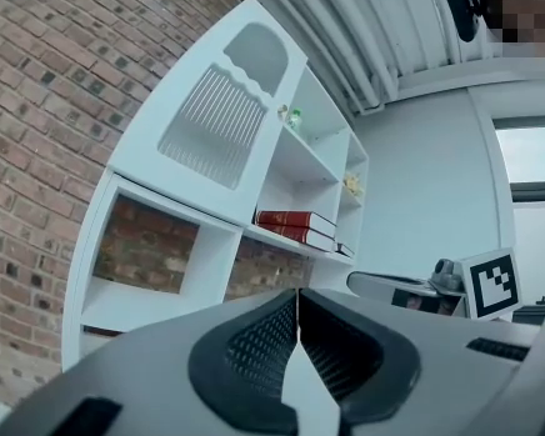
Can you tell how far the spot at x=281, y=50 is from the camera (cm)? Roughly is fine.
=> 47 cm.
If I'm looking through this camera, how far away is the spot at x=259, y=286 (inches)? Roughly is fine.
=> 34 in.
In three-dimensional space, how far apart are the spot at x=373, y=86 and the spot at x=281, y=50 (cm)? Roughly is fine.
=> 122 cm.
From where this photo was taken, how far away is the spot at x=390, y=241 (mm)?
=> 1039 mm.
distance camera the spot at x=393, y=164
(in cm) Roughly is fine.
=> 117 cm.
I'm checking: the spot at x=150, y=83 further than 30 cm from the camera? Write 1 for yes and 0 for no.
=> 1
